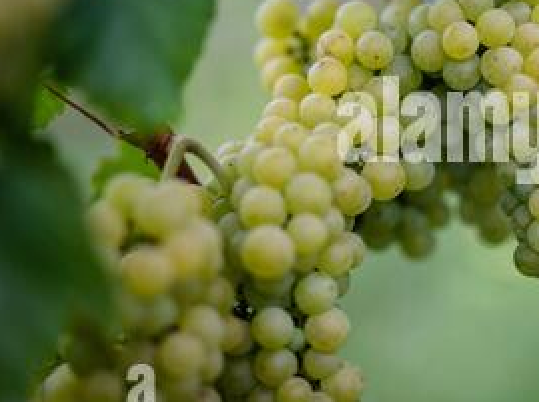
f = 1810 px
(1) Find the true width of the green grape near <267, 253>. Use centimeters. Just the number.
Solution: 1.3
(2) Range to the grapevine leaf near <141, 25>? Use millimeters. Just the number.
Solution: 430
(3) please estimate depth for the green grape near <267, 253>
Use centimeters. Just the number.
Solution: 44.8
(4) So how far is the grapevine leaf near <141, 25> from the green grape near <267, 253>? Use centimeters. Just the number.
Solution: 6.4
